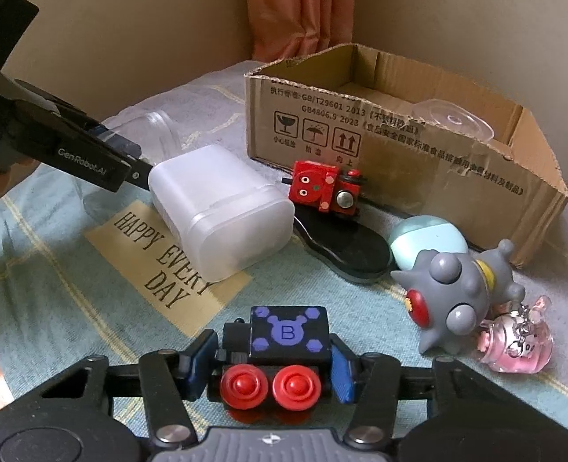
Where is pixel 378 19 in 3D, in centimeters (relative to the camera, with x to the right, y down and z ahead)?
(27.5, -61.8, 77.6)

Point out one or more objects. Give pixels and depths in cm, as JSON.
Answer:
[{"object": "frosted container", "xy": [221, 212], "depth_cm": 16.9}, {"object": "black toy train", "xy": [278, 353], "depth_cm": 11.8}]

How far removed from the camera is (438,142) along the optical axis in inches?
7.47

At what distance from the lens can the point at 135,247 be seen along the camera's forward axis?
0.670 ft

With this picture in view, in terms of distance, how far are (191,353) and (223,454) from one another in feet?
0.19

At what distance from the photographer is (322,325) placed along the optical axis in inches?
5.09

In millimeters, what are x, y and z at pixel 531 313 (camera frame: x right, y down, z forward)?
(141, 42, 141)

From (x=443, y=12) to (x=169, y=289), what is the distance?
931 mm

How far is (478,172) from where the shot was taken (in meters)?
0.18

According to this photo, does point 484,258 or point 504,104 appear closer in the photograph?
point 484,258

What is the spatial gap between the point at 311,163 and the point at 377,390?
6.56 inches

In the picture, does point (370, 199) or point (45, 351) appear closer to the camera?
point (45, 351)

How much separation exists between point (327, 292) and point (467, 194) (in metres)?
0.12

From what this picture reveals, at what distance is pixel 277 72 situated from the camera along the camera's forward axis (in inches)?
10.38

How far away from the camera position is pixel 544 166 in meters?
0.21

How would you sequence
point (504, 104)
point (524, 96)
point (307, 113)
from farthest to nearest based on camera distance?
point (524, 96) > point (504, 104) > point (307, 113)

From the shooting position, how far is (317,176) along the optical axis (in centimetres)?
20.1

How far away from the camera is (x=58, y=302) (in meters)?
0.17
